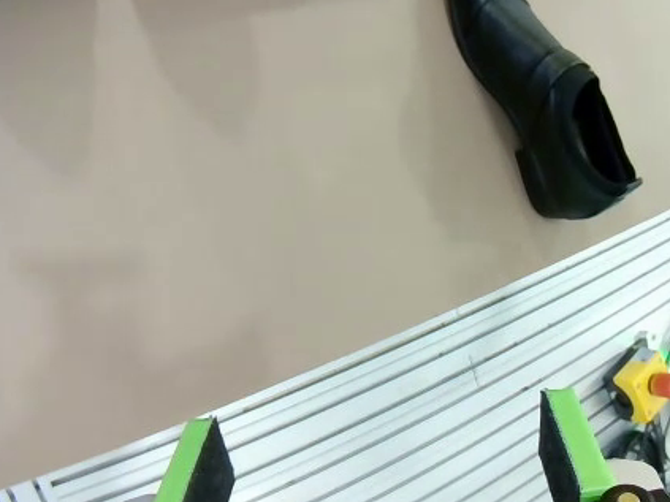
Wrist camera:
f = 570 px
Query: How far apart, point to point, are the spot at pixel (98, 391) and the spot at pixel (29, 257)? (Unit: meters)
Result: Approximately 0.104m.
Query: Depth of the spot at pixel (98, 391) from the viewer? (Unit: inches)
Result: Approximately 14.6in.
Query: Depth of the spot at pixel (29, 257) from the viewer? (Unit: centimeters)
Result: Approximately 35.7cm.
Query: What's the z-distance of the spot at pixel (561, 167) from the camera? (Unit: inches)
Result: Approximately 17.5in.
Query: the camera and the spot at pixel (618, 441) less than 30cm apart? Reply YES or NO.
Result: NO.
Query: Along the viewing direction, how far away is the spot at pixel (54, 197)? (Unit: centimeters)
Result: Approximately 36.4cm.
